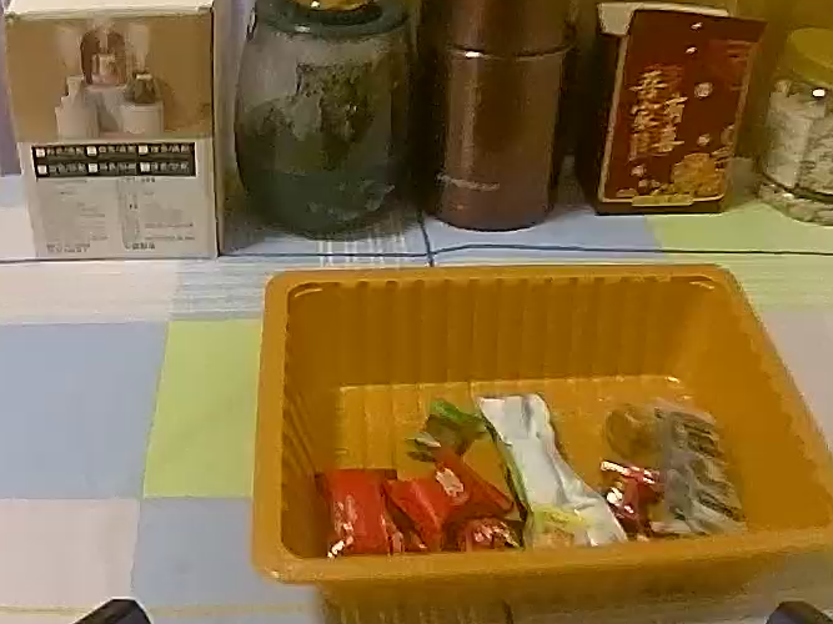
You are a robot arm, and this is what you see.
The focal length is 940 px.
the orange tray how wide About 0.274m.
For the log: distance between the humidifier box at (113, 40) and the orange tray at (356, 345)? About 0.238m.
